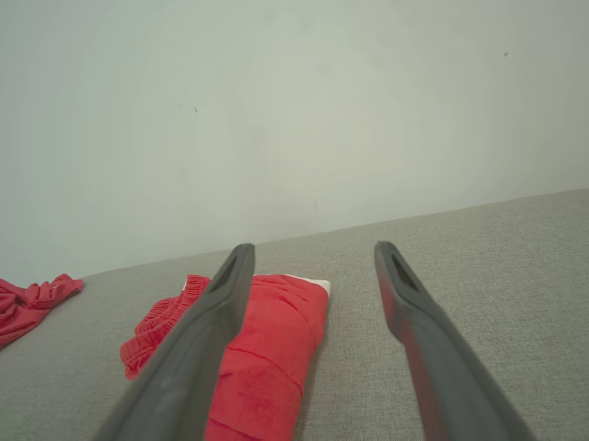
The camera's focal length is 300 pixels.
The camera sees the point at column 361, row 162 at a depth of 60 cm.
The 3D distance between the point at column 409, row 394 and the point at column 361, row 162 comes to 48 cm.
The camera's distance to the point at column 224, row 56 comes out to 59 cm.
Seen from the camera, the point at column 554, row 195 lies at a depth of 41 cm.
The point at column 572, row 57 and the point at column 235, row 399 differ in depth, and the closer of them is the point at column 235, row 399.
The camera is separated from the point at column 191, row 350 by 7 cm.
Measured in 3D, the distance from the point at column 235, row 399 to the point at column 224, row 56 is 59 cm.
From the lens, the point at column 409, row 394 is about 19 cm away.
